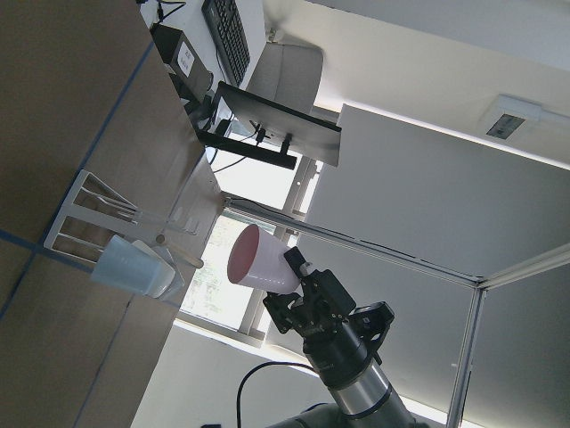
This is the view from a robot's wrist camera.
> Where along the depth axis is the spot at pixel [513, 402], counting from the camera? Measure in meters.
Approx. 2.32 meters
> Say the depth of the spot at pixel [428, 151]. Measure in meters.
Approx. 2.73 meters
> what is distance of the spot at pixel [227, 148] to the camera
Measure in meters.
Approx. 1.24 meters
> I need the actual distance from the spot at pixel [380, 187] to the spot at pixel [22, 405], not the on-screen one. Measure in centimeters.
Approx. 232 centimeters
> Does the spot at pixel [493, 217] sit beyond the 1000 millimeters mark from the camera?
Yes
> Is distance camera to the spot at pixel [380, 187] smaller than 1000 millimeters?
No
